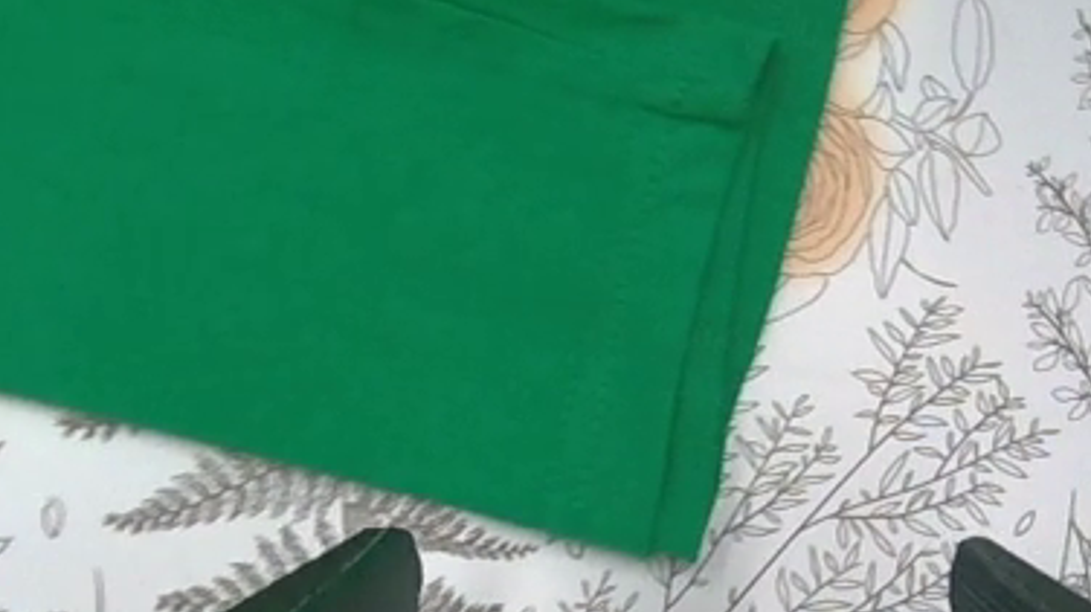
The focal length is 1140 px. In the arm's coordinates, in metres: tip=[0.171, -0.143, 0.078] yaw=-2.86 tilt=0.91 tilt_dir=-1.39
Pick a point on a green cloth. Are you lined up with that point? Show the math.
Green cloth: pixel (323, 91)
Spot straight below the gripper: (637, 528)
Offset right in the image ≈ -0.059 m
Offset up in the image ≈ 0.081 m
Image right, in the arm's axes = (cos(yaw), sin(yaw)) = (cos(-2.86), sin(-2.86)) = (-0.961, -0.278)
Image up, in the arm's axes = (-sin(yaw), cos(yaw)) = (0.278, -0.961)
Move = offset right × image right + offset up × image up = -0.059 × (-0.961, -0.278) + 0.081 × (0.278, -0.961) = (0.079, -0.061) m
Target = tip + move = (0.171, -0.143) + (0.079, -0.061) = (0.250, -0.204) m
Length of the move = √(0.079² + (-0.061)²) = 0.100 m
Lined up (within 0.02 m)? 0.100 ≥ 0.02, so no
